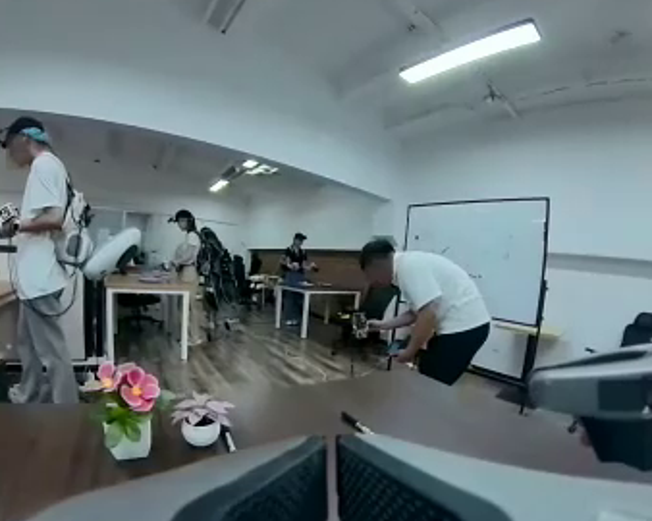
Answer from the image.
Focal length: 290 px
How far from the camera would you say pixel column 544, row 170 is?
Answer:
2.435 m
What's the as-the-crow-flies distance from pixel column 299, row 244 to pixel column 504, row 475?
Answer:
4.402 m
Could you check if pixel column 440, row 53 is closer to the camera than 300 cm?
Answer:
Yes
